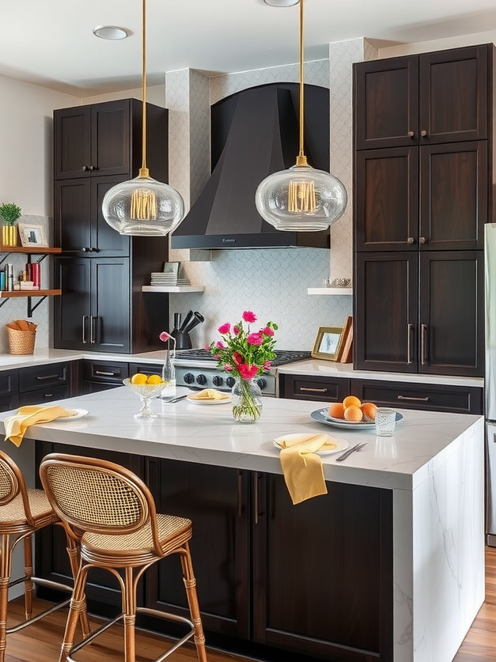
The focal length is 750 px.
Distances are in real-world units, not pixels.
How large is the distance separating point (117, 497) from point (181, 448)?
40 centimetres

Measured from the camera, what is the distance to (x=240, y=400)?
10.1ft

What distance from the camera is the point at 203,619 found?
9.57ft

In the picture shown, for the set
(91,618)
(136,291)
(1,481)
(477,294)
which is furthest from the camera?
(136,291)

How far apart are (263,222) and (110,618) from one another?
2651mm

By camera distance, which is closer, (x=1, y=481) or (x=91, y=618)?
(x=1, y=481)

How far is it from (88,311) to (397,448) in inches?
141

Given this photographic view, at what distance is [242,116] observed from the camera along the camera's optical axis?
17.3 feet

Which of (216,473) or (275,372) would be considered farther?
(275,372)

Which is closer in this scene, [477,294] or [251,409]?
[251,409]

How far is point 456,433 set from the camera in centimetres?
287

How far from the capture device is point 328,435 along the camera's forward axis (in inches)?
109

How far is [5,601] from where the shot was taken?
2.67 metres

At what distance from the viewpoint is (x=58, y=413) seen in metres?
3.11

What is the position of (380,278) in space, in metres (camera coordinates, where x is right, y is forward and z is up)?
(0.79, 4.51, 0.32)

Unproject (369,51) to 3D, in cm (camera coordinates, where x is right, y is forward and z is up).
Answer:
(78, 484, 180)

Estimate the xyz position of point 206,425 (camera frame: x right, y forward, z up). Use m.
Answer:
(-0.17, 3.02, -0.38)

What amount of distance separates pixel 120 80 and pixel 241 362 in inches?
141

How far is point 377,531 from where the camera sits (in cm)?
262

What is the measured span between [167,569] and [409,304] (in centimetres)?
221

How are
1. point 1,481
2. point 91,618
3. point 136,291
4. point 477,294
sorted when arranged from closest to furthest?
point 1,481, point 91,618, point 477,294, point 136,291

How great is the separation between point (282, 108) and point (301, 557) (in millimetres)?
3348

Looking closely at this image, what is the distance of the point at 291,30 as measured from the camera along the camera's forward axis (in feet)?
14.9
